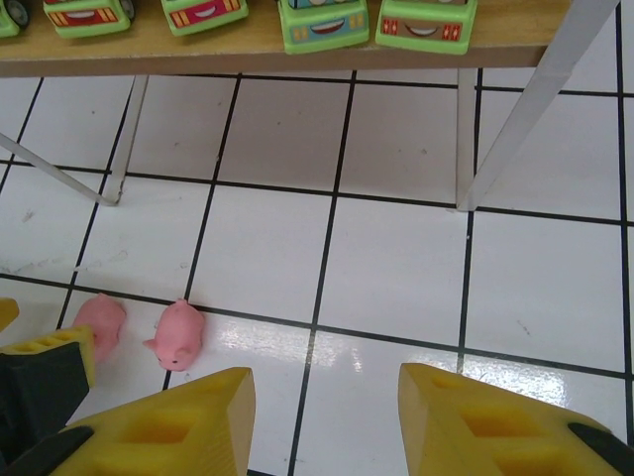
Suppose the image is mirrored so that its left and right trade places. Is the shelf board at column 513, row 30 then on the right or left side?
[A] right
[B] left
[B]
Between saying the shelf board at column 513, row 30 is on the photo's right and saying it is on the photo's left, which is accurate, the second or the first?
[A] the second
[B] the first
[B]
